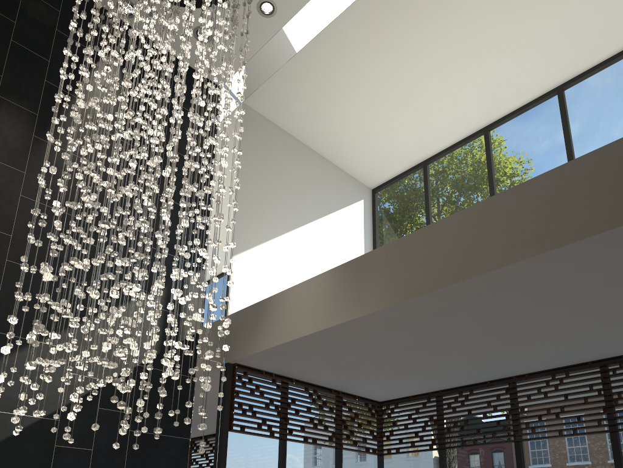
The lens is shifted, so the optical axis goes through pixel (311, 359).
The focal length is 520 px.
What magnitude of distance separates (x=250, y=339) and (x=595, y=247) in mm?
2913

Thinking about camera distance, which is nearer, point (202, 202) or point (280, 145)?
point (202, 202)

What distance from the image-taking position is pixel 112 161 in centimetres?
315

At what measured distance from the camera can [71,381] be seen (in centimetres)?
403

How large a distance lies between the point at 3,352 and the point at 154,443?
68.9 inches

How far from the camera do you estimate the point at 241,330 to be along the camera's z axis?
498 centimetres

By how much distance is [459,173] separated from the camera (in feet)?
21.3

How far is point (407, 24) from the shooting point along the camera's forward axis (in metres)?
5.05

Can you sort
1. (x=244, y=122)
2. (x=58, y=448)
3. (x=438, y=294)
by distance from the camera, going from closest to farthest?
1. (x=438, y=294)
2. (x=58, y=448)
3. (x=244, y=122)

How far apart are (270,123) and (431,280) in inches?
151

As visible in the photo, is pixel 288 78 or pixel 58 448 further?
pixel 288 78

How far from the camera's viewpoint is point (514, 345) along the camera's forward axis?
4410 mm

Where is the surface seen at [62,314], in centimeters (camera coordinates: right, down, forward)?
(-124, -23, 261)

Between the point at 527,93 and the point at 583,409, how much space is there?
141 inches

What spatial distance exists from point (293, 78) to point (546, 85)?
2754 mm

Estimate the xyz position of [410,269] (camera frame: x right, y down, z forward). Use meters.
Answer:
(0.69, -0.62, 3.62)

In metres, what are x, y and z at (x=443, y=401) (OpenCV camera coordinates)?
(1.48, 0.47, 5.91)

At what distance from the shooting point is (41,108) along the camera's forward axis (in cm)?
431

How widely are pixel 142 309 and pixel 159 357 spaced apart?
1070 millimetres

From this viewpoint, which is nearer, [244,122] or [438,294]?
[438,294]

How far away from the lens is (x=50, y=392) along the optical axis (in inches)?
154

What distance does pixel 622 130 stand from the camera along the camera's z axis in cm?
513

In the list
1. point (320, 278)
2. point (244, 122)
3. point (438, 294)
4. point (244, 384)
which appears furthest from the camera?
point (244, 122)
